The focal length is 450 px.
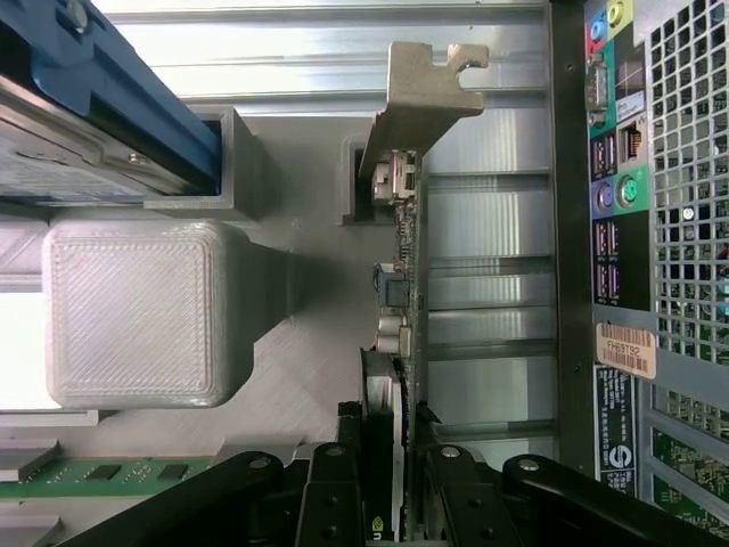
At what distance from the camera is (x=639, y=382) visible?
198 mm

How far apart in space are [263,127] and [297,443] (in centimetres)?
14.6

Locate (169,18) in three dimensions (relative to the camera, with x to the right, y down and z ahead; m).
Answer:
(-0.091, -0.121, 0.207)

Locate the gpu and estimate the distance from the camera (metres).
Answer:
(401, 296), 0.141 metres

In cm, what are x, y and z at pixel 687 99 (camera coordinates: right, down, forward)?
(10.2, -5.6, 13.9)

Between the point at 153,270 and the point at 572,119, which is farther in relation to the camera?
the point at 572,119

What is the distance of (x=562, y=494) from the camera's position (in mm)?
89

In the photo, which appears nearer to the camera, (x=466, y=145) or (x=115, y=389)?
(x=115, y=389)

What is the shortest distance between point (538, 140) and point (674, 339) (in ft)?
0.35

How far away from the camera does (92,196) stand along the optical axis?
0.558 ft

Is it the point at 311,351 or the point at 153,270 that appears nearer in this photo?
the point at 153,270

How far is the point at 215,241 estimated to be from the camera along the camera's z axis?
0.216ft

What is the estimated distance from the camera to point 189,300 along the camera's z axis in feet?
0.21

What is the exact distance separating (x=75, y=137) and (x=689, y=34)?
0.575 feet

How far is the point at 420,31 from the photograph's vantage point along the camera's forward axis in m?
0.21

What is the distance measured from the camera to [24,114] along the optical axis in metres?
0.08

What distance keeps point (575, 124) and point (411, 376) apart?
13.7cm

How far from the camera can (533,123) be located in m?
0.21
